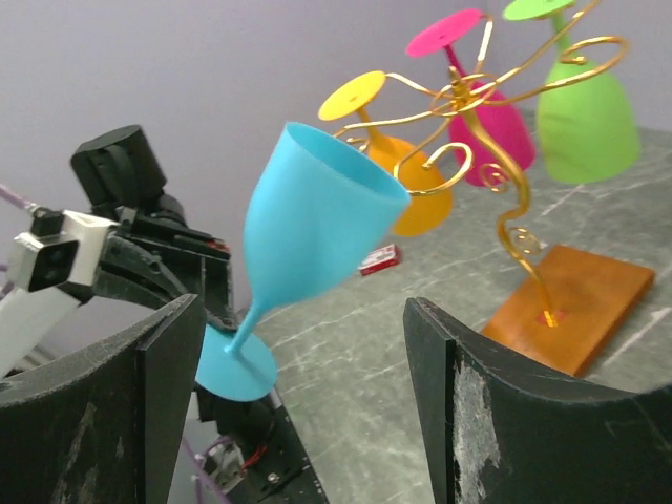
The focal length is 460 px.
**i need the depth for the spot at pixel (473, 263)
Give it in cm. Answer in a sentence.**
The camera sees the spot at pixel (473, 263) at a depth of 69.0 cm.

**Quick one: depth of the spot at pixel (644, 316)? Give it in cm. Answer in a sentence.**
The spot at pixel (644, 316) lies at roughly 50.8 cm from the camera.

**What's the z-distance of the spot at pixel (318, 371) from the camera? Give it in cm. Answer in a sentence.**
The camera is separated from the spot at pixel (318, 371) by 68.5 cm.

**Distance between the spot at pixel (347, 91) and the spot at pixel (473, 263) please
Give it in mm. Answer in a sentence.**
The spot at pixel (347, 91) and the spot at pixel (473, 263) sit about 347 mm from each other.

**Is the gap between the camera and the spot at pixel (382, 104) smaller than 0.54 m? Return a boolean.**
false

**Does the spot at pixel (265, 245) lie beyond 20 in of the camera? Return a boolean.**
false

